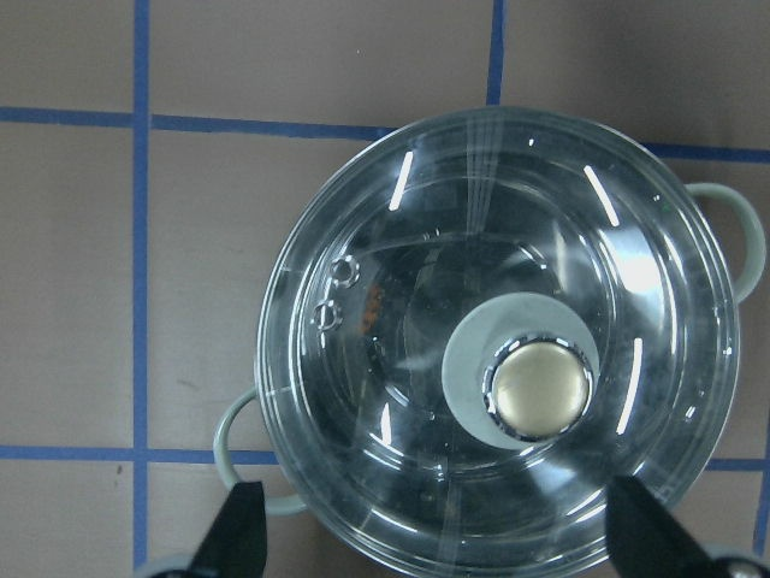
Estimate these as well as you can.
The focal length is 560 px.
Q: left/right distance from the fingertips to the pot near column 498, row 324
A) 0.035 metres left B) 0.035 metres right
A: B
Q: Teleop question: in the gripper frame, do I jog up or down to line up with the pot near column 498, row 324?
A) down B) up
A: B
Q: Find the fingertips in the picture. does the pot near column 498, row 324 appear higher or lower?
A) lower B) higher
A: B
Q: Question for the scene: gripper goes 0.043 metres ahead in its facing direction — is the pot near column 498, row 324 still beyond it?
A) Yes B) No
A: A
